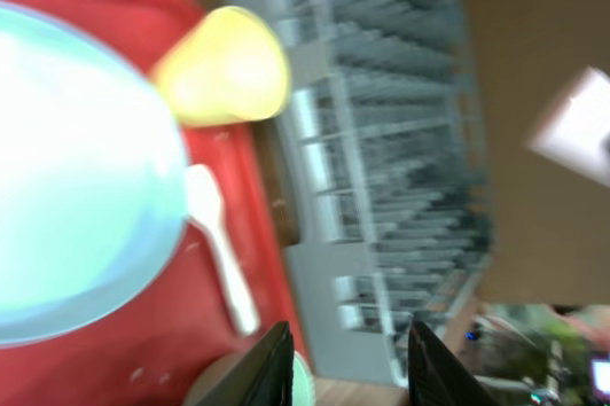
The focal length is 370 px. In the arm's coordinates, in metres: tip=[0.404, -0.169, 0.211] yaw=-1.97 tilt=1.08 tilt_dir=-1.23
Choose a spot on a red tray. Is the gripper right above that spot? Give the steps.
Red tray: pixel (125, 365)
Where the gripper would land: (55, 299)
Offset right in the image ≈ 0.047 m
Offset up in the image ≈ -0.046 m
Image right, in the arm's axes = (cos(yaw), sin(yaw)) = (cos(-1.97), sin(-1.97)) = (-0.389, -0.921)
Image up, in the arm's axes = (-sin(yaw), cos(yaw)) = (0.921, -0.389)
Move = offset right · image right + offset up · image up = 0.047 · (-0.389, -0.921) + (-0.046) · (0.921, -0.389) = (-0.061, -0.025) m
New position = tip + move = (0.404, -0.169) + (-0.061, -0.025) = (0.343, -0.194) m
Length of the move = √((-0.061)² + (-0.025)²) = 0.066 m
Lined up (within 0.02 m)? 0.066 ≥ 0.02, so no
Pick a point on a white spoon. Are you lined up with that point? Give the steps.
White spoon: pixel (204, 193)
Where the gripper would land: (55, 299)
Offset right in the image ≈ 0.090 m
Offset up in the image ≈ 0.082 m
Image right, in the arm's axes = (cos(yaw), sin(yaw)) = (cos(-1.97), sin(-1.97)) = (-0.389, -0.921)
Image up, in the arm's axes = (-sin(yaw), cos(yaw)) = (0.921, -0.389)
Move = offset right · image right + offset up · image up = 0.090 · (-0.389, -0.921) + 0.082 · (0.921, -0.389) = (0.041, -0.115) m
New position = tip + move = (0.404, -0.169) + (0.041, -0.115) = (0.445, -0.284) m
Length of the move = √(0.041² + (-0.115)²) = 0.122 m
Lined up (within 0.02 m)? 0.122 ≥ 0.02, so no
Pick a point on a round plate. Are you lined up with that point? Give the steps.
Round plate: pixel (86, 156)
Where the gripper would land: (55, 299)
Offset right in the image ≈ 0.006 m
Offset up in the image ≈ 0.091 m
Image right, in the arm's axes = (cos(yaw), sin(yaw)) = (cos(-1.97), sin(-1.97)) = (-0.389, -0.921)
Image up, in the arm's axes = (-sin(yaw), cos(yaw)) = (0.921, -0.389)
Move = offset right · image right + offset up · image up = 0.006 · (-0.389, -0.921) + 0.091 · (0.921, -0.389) = (0.081, -0.041) m
New position = tip + move = (0.404, -0.169) + (0.081, -0.041) = (0.485, -0.210) m
Length of the move = √(0.081² + (-0.041)²) = 0.091 m
Lined up (within 0.02 m)? 0.091 ≥ 0.02, so no
